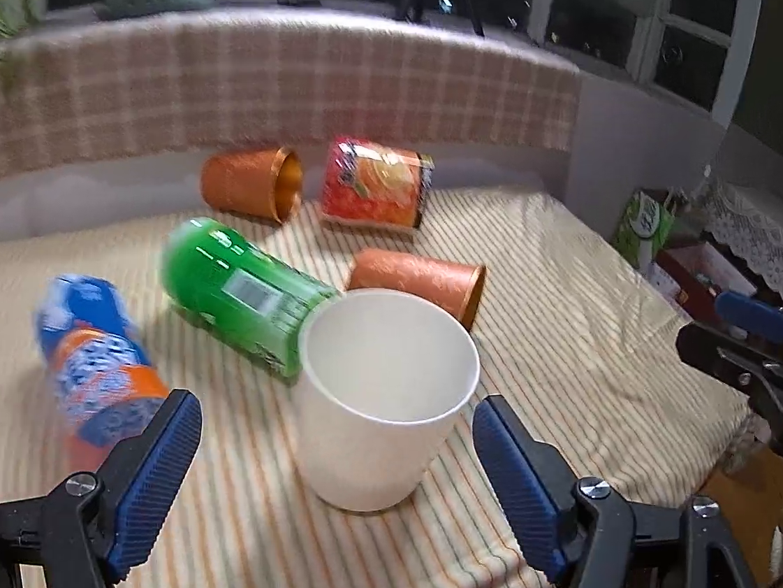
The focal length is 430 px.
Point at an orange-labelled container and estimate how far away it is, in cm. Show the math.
Location: (377, 184)
Edge pixels: (324, 177), (425, 195)
Apparent span = sqrt((425 - 324)^2 + (195 - 177)^2) = 103 px
Actual span ≈ 9.1 cm
Distance = focal length * actual span / apparent span = 430 * 9.1 / 103 = 38.0 cm
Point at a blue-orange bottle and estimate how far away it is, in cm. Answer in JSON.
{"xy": [94, 362], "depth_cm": 18.3}
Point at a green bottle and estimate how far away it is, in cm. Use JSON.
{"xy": [244, 296], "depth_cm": 24.9}
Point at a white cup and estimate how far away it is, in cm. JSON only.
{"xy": [381, 397], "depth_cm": 20.7}
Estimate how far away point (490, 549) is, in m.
0.186
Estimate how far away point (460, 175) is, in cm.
53.1
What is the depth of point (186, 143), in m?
0.390
